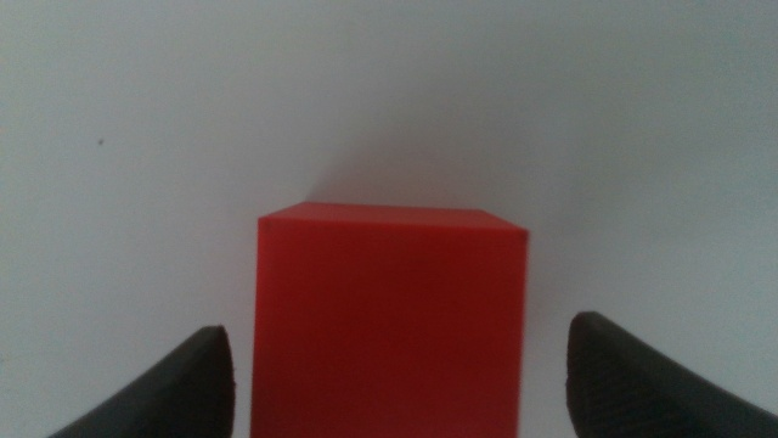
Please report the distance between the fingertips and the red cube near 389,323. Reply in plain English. Straight-line range from the fingertips to the red cube near 389,323: 17 millimetres.
